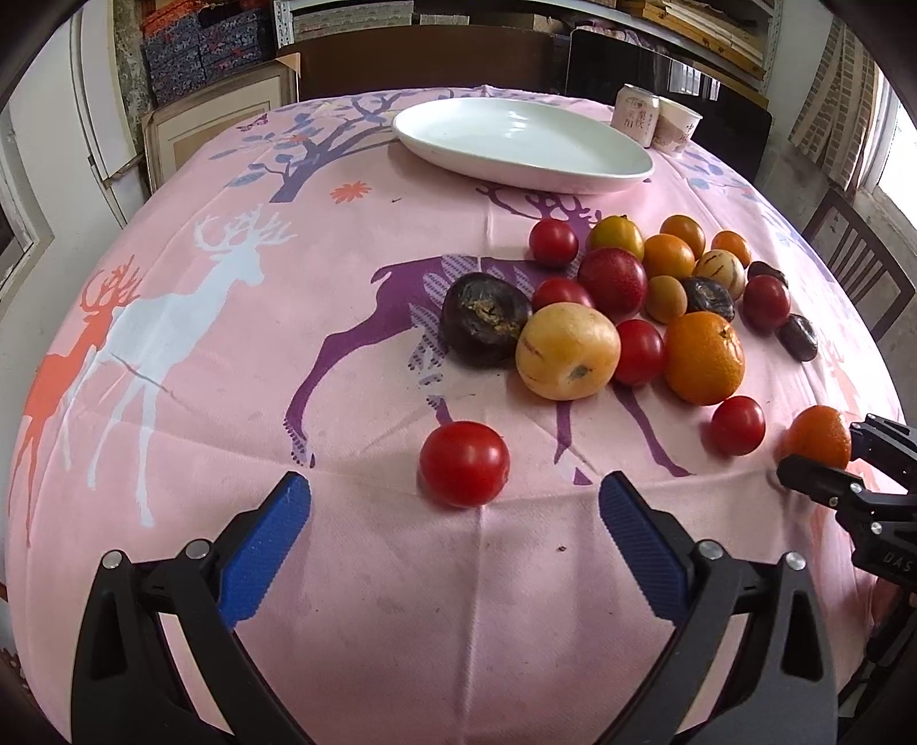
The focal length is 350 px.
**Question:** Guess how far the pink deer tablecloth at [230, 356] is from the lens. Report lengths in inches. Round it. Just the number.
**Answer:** 6

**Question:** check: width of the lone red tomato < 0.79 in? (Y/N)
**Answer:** N

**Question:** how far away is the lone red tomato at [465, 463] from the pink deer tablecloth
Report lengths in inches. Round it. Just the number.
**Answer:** 5

